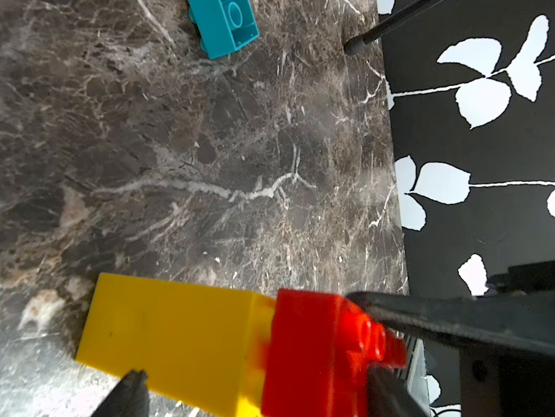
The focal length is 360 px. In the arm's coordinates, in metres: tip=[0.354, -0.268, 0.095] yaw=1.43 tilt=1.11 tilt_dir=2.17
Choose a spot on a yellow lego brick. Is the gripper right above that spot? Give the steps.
Yellow lego brick: at (190, 333)
Where the gripper would land: (250, 383)
Error right in the picture ≈ 0.001 m
Error up in the picture ≈ 0.009 m
Picture right, in the arm's axes = (cos(yaw), sin(yaw)) = (cos(1.43), sin(1.43)) = (0.140, 0.990)
Picture up, in the arm's axes = (-sin(yaw), cos(yaw)) = (-0.990, 0.140)
Move = error right × picture right + error up × picture up = 0.001 × (0.140, 0.990) + 0.009 × (-0.990, 0.140) = (-0.009, 0.002) m
New position = tip + move = (0.354, -0.268) + (-0.009, 0.002) = (0.345, -0.266) m
Length of the move = √((-0.009)² + 0.002²) = 0.009 m
Lined up (within 0.02 m)? 0.009 < 0.02, so yes
